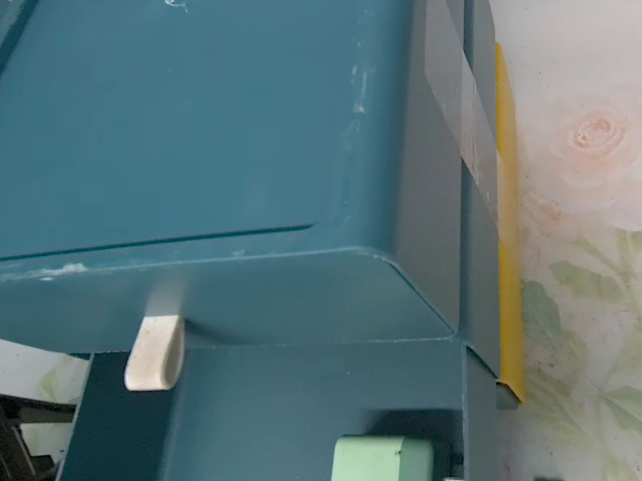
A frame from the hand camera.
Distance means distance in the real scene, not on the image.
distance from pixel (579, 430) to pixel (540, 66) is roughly 25.4 centimetres
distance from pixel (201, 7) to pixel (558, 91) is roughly 28.3 centimetres
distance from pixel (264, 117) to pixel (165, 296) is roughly 5.9 centimetres
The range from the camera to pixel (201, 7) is 18.3 centimetres.
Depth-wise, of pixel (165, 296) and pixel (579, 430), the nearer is pixel (165, 296).
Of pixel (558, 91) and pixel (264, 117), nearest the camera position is pixel (264, 117).
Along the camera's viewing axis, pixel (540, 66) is 37.3 centimetres out.
